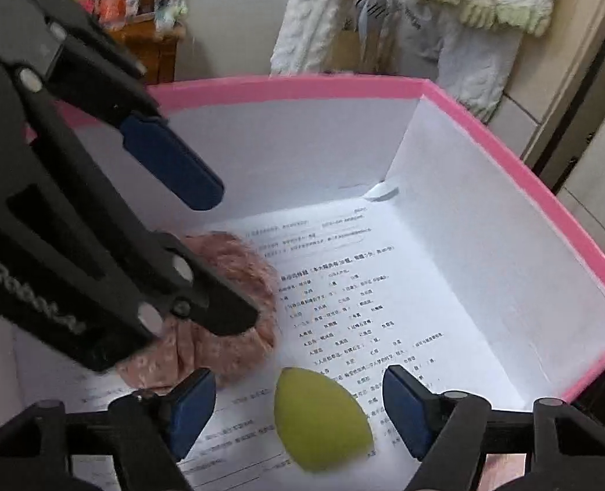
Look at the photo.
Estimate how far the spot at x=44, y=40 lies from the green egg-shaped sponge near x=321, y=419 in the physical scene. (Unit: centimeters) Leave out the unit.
18.2
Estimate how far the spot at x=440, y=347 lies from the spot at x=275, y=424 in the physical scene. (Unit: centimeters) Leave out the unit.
11.7
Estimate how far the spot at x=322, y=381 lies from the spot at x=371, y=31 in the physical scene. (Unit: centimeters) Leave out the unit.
131.1
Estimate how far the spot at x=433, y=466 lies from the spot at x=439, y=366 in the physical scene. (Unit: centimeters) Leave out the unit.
19.8
